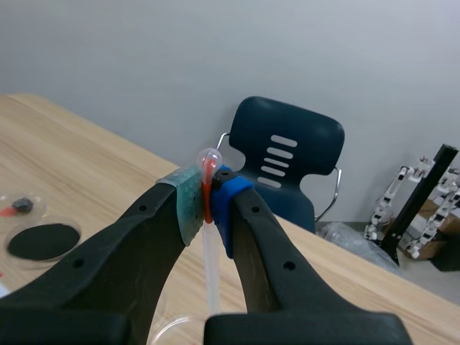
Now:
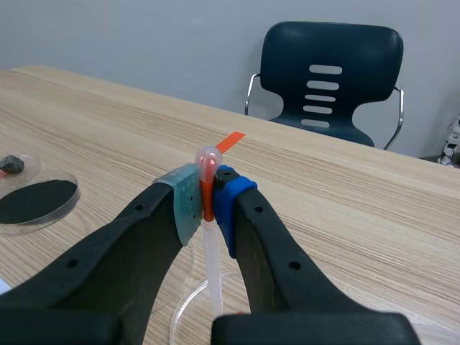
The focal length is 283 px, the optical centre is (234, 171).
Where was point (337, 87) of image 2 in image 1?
[291, 157]
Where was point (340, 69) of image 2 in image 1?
[295, 143]
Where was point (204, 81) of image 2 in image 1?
[180, 128]
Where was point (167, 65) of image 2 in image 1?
[149, 109]
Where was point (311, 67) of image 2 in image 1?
[273, 136]
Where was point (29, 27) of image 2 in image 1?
[27, 53]
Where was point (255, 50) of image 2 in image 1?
[229, 112]
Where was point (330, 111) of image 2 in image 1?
[283, 174]
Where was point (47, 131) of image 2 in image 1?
[49, 173]
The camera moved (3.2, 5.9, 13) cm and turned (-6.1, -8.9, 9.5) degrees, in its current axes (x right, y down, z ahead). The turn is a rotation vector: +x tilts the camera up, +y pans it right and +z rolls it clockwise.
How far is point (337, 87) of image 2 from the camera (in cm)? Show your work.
In image 1: (291, 157)
Lens distortion: small
Without the rotation = (291, 157) rotated by (6.1, 8.9, -9.5) degrees = (334, 112)
Parallax in y = 112 - 87 = 25 px
Pixels from centre = 112 - 171 = -59 px
Depth = (focal length * move down - pixels from centre * move ahead) / parallax = (283 * 5.9 - (-59) * 13) / 25 = (1669.7 - (-767)) / 25 = 2436.7 / 25 = 97.5 cm
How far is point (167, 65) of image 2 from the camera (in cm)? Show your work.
In image 1: (149, 109)
Lens distortion: small
Without the rotation = (149, 109) rotated by (6.1, 8.9, -9.5) degrees = (182, 91)
Parallax in y = 91 - 65 = 26 px
Pixels from centre = 91 - 171 = -80 px
Depth = (focal length * move down - pixels from centre * move ahead) / parallax = (283 * 5.9 - (-80) * 13) / 26 = (1669.7 - (-1040)) / 26 = 2709.7 / 26 = 104.2 cm
